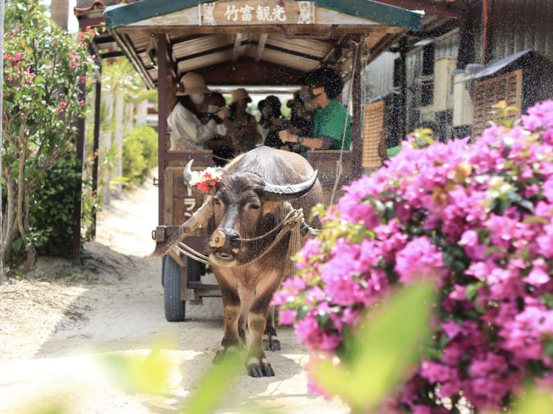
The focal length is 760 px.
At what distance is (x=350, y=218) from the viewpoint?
2535 millimetres

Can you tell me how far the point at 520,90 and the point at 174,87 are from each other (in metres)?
3.64

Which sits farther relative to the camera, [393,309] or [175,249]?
[175,249]

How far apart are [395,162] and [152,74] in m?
8.14

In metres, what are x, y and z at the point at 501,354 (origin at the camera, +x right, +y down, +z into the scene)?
(0.65, 0.42, 2.17)

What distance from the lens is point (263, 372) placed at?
5234 mm

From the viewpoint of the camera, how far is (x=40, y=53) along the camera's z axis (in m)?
8.68

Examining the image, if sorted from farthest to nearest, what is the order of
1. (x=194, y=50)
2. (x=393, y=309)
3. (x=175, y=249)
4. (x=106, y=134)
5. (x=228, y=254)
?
(x=106, y=134) → (x=194, y=50) → (x=175, y=249) → (x=228, y=254) → (x=393, y=309)

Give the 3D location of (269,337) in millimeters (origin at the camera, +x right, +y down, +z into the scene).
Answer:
(-60, 1086, 6270)

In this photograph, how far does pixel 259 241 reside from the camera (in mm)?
5277

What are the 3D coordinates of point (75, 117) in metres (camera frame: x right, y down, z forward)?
(-2.46, -1.10, 9.28)

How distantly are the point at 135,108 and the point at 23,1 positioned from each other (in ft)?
48.4

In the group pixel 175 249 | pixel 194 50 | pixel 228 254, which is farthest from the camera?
pixel 194 50

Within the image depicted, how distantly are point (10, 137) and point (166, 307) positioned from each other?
2.90 metres

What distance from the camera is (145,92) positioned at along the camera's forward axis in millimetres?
20906

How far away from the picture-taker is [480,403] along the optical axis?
219cm

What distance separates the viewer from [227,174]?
5316 mm

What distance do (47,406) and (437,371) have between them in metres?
1.47

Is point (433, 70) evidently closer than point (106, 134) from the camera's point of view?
Yes

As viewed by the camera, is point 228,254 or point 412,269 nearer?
point 412,269

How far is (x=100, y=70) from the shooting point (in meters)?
11.2

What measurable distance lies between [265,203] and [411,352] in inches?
162

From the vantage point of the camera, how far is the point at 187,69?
365 inches
